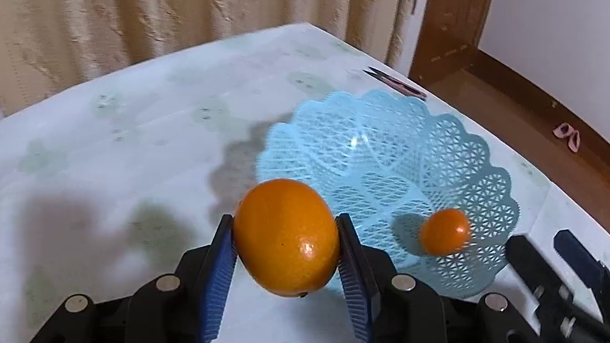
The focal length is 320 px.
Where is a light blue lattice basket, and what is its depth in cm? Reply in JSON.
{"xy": [387, 163], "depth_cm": 30.5}
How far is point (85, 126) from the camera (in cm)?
33.2
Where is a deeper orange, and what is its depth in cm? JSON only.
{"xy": [284, 228], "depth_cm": 9.9}
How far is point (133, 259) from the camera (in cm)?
22.1
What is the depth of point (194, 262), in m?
0.087
